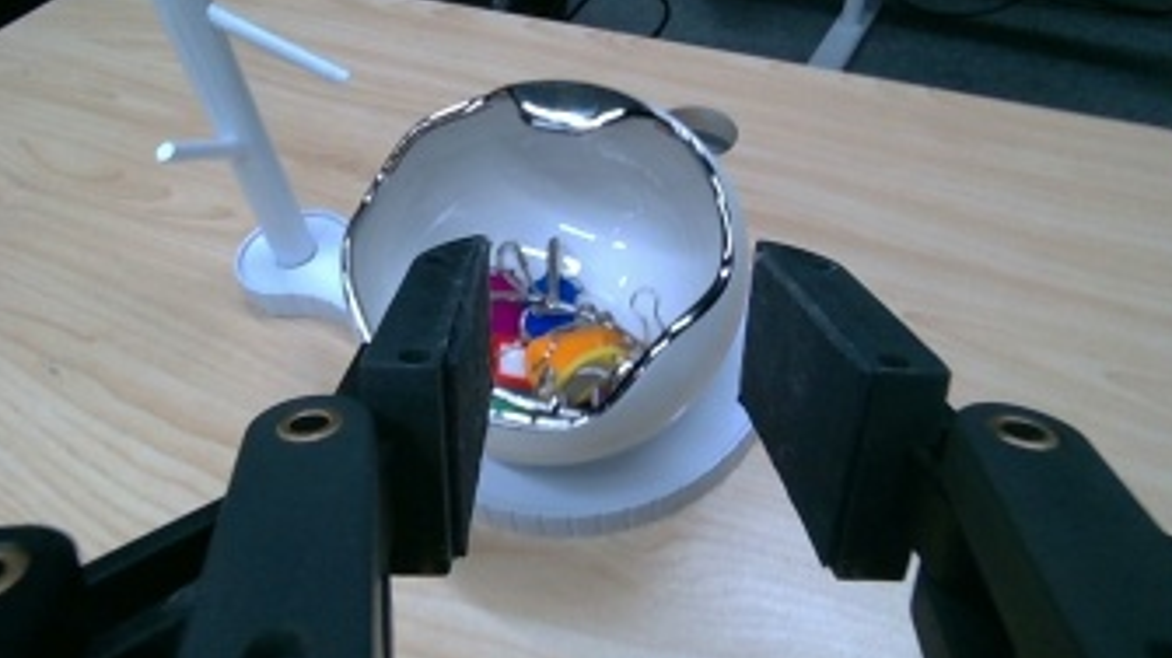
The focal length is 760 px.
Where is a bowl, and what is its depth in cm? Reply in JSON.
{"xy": [558, 169], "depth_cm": 30.3}
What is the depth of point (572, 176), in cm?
30.2
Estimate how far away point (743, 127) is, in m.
0.42
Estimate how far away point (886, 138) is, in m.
0.40
